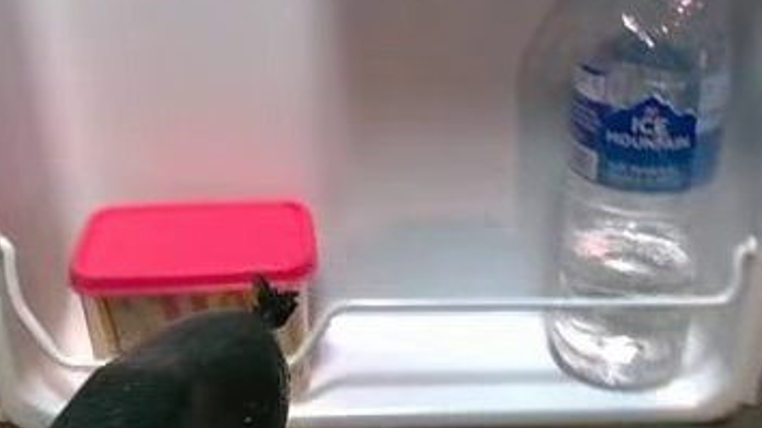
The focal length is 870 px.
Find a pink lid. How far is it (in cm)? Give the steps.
Pixel: (194, 246)
Opposite edges: (73, 252), (316, 242)
Size in pixels = √((316 − 73)² + (252 − 242)²) = 243 px
Physical size ≈ 9.1 cm
Distance from the camera = focal length × physical size / size in pixels = 870 × 9.1 / 243 = 32.6 cm
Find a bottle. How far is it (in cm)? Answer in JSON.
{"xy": [648, 24], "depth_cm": 31.9}
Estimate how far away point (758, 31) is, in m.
0.317
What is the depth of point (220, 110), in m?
0.345
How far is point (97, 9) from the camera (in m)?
0.318
